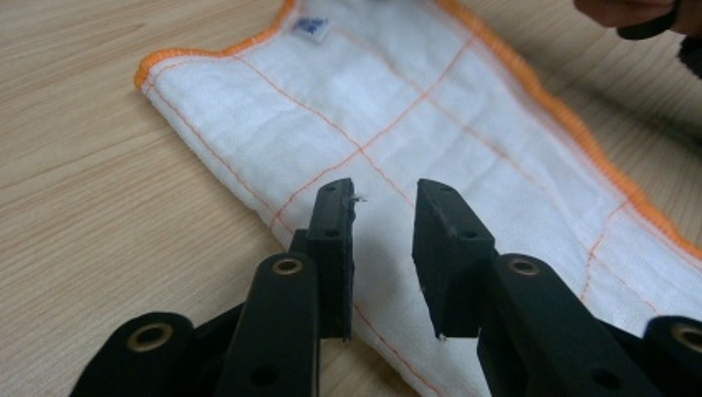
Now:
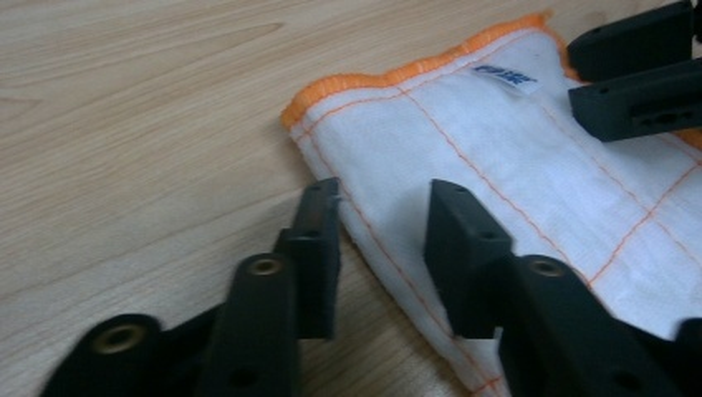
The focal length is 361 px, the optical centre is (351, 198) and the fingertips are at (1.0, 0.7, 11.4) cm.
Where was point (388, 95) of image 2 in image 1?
[223, 60]
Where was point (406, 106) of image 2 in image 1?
[244, 70]
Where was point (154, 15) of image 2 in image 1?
[33, 27]
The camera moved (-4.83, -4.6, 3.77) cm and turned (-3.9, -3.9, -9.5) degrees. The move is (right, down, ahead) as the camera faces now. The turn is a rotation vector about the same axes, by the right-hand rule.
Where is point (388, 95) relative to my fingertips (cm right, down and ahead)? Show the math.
Same point in image 1: (223, 60)
Lens distortion: small
With the camera's turn undone = (223, 60) rotated by (3.9, 3.9, 9.5) degrees = (273, 16)
Shift in x = 273 - 388 = -115 px
Pixels from centre = 273 - 351 = -78 px
Depth = (focal length * move right - pixels from centre * move ahead) / shift = (361 * (-4.83) - (-78) * 3.77) / (-115) = (-1743.63 - (-294.06)) / (-115) = -1449.57 / (-115) = 12.6 cm
Right of the camera = (x - centre x) * depth / focal length = (388 - 351) * 12.6 / 361 = 1.3 cm
Down from the camera = (y - centre y) * depth / focal length = (95 - 198) * 12.6 / 361 = -3.6 cm
Offset = (right, down, depth) - fingertips = (1.3, -3.6, 12.6) - (1.0, 0.7, 11.4) = (0.3, -4.3, 1.2) cm
Is that point where the fingertips would close? no
